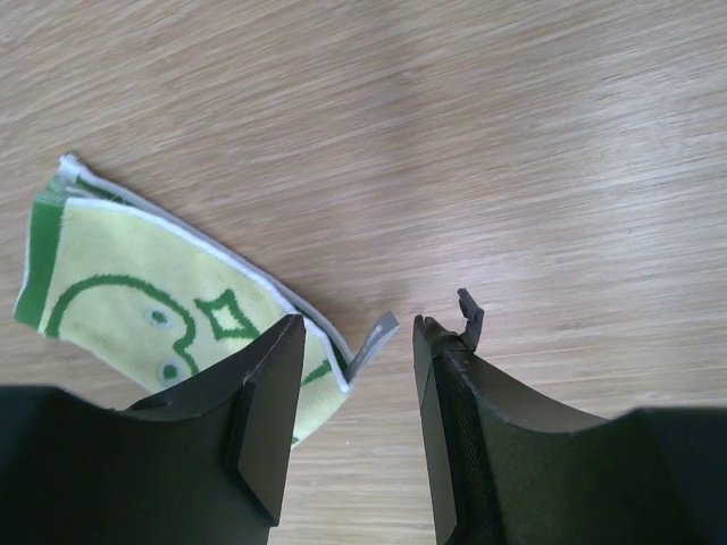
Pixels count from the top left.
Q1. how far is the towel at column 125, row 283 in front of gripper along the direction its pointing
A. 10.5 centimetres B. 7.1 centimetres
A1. A

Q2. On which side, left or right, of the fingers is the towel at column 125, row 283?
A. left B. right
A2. A

